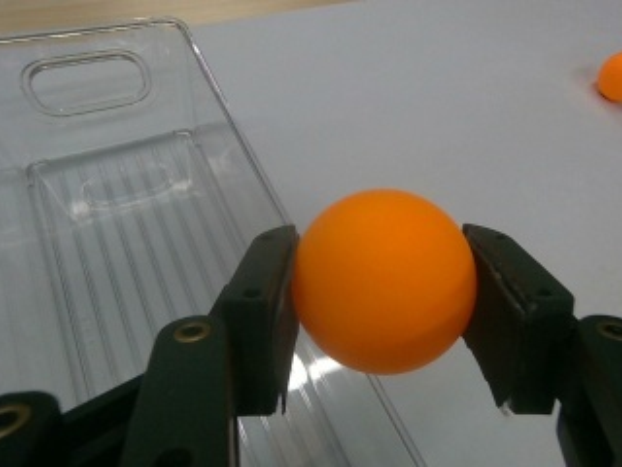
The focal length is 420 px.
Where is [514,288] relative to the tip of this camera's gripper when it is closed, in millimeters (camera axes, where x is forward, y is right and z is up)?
(-50, 14, -1)

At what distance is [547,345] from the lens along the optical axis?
0.198 feet

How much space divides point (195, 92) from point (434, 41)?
0.222 m

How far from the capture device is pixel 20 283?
0.680ft

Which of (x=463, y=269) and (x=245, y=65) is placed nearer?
(x=463, y=269)

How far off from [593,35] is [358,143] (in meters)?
0.310

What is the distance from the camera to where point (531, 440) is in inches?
7.63

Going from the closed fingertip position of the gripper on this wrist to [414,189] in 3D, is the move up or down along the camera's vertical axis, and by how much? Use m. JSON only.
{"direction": "up", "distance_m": 0.036}

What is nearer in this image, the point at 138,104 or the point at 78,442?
the point at 78,442

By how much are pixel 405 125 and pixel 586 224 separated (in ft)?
0.459

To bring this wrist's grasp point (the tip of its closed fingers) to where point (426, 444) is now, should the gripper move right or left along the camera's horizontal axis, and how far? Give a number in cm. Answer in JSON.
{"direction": "right", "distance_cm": 3.6}

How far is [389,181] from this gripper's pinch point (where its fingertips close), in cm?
16.5

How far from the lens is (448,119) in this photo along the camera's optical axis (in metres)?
0.308

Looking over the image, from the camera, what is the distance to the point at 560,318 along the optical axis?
0.059 meters

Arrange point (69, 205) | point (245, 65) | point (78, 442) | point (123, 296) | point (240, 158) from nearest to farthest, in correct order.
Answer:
point (78, 442) < point (123, 296) < point (69, 205) < point (240, 158) < point (245, 65)

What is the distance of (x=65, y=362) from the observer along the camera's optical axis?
191mm

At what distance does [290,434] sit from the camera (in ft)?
0.606

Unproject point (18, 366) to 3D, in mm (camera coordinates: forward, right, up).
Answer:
(189, -125, -57)

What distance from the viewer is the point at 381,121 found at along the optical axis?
0.297 metres

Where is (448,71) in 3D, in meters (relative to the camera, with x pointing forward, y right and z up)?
(0.339, 0.113, 0.134)

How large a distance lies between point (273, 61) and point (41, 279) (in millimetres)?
210

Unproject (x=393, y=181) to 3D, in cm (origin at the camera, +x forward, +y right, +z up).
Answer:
(26.9, 5.4, 3.3)

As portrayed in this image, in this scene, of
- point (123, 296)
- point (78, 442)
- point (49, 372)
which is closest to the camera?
point (78, 442)

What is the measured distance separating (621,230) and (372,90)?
20.0cm

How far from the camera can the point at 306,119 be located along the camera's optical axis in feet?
0.948

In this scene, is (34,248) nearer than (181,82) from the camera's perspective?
Yes

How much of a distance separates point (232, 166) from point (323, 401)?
0.145 meters
